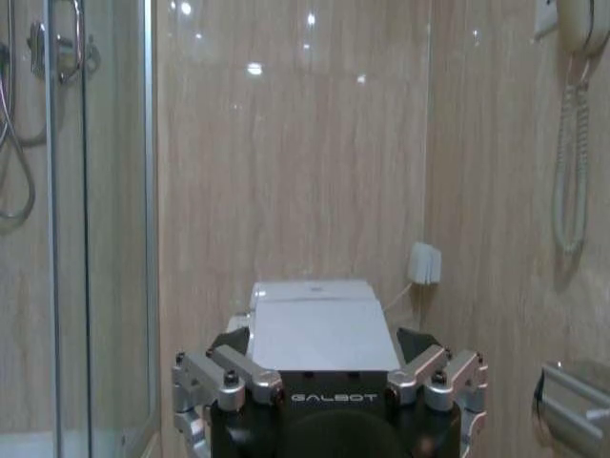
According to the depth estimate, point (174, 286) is 1.23 m from the camera.
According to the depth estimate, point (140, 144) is 1.19 m from the camera.
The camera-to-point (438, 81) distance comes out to 1.25 m.
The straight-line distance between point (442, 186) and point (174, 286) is 1.09 m.
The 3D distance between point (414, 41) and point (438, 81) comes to 0.18 m.
